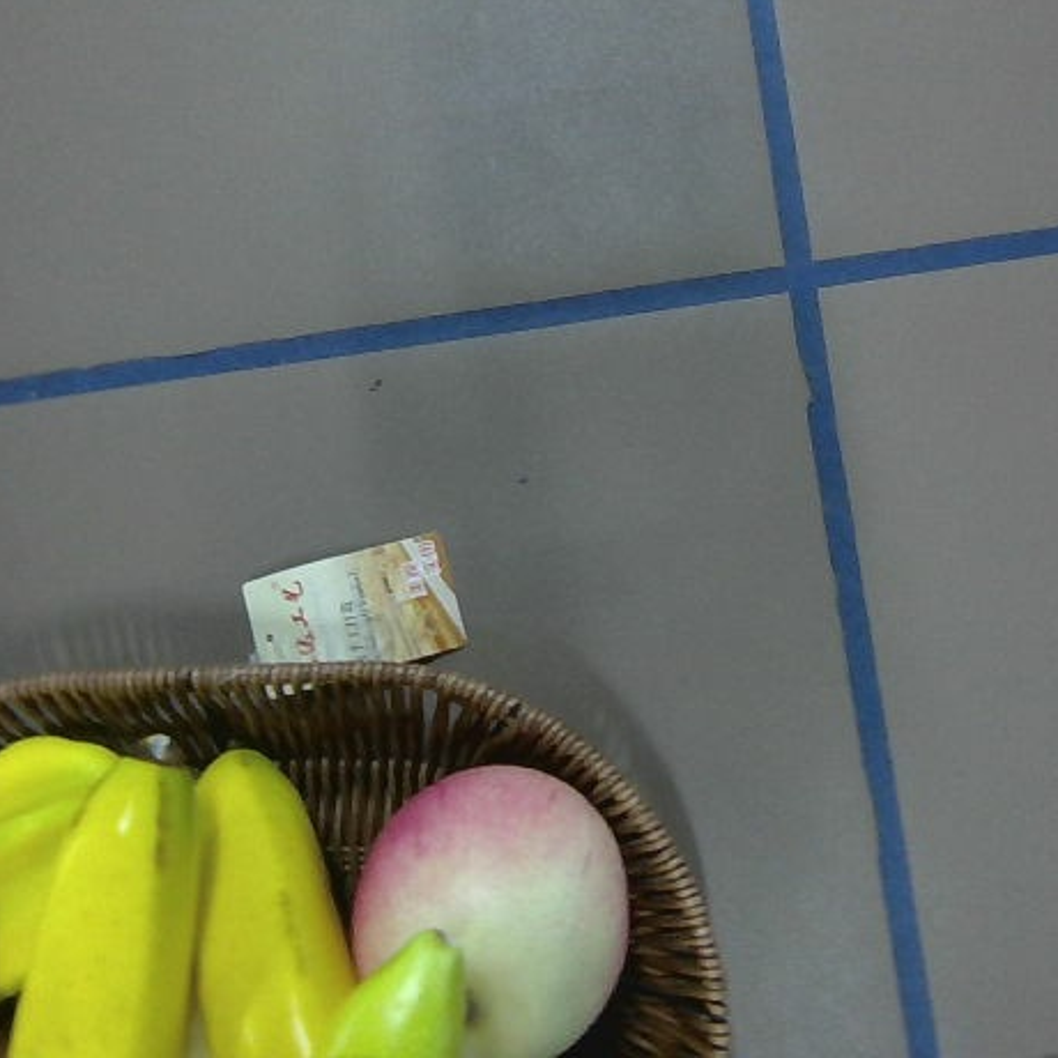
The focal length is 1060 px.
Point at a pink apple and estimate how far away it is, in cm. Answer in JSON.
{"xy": [497, 856], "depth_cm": 29.4}
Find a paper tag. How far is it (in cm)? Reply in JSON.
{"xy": [376, 603], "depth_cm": 37.8}
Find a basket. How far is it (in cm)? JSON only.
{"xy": [359, 734], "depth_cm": 36.0}
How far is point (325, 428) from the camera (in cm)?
39.2
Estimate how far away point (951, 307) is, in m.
0.38
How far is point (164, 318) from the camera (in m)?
0.40
